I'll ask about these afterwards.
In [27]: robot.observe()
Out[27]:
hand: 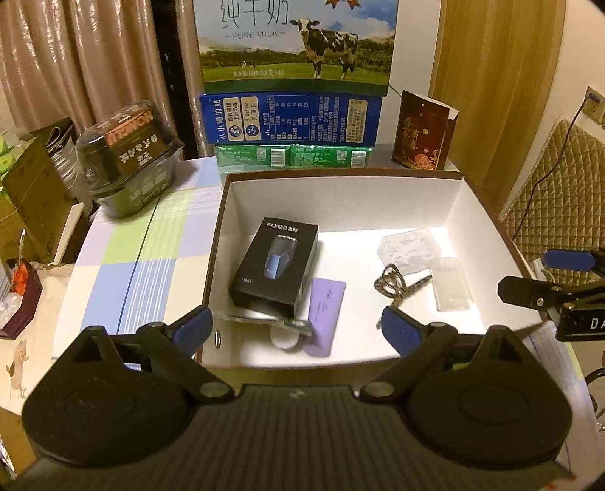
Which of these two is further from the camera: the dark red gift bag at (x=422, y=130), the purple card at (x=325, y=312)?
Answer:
dark red gift bag
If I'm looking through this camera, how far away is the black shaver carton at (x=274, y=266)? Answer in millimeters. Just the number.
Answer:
344
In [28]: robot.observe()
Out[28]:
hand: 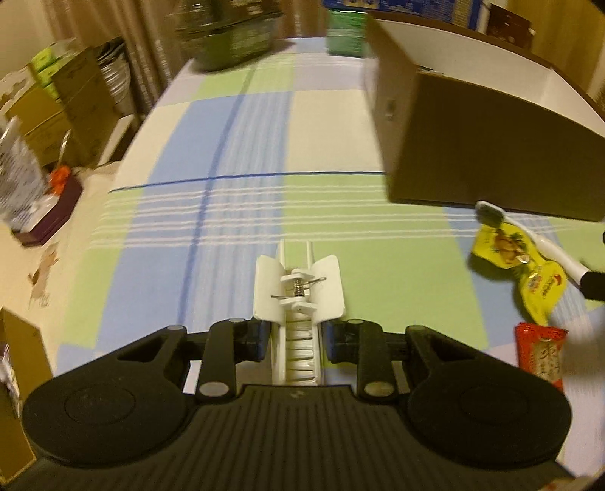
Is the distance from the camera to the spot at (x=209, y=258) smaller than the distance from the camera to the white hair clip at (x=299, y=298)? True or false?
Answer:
False
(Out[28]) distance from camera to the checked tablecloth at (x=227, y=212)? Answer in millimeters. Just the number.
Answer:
241
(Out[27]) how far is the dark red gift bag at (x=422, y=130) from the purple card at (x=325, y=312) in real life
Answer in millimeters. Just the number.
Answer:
390
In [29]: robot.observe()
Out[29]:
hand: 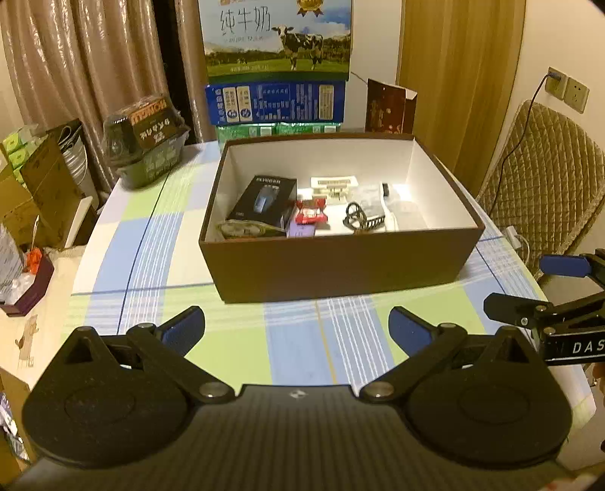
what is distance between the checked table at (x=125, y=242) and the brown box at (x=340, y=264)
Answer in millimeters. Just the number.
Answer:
397
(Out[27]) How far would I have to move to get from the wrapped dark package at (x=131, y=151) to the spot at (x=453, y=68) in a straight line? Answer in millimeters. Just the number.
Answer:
703
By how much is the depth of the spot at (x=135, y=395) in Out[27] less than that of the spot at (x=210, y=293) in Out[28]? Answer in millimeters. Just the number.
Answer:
147
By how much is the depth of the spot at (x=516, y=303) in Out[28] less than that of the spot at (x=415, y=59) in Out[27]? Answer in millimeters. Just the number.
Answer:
380
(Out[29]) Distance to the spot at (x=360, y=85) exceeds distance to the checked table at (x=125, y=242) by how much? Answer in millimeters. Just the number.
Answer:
165
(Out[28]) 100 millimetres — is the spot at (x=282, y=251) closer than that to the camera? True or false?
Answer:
False
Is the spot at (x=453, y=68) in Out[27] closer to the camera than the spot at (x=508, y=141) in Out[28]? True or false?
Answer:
False
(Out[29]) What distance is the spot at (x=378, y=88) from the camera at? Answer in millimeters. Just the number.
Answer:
559
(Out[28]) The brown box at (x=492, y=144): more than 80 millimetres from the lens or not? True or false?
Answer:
True
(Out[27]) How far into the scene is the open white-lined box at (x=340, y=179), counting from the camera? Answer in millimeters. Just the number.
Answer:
368
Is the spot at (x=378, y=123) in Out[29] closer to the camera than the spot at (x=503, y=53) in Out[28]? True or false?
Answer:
False
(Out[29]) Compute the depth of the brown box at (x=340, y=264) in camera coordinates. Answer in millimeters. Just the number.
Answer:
325
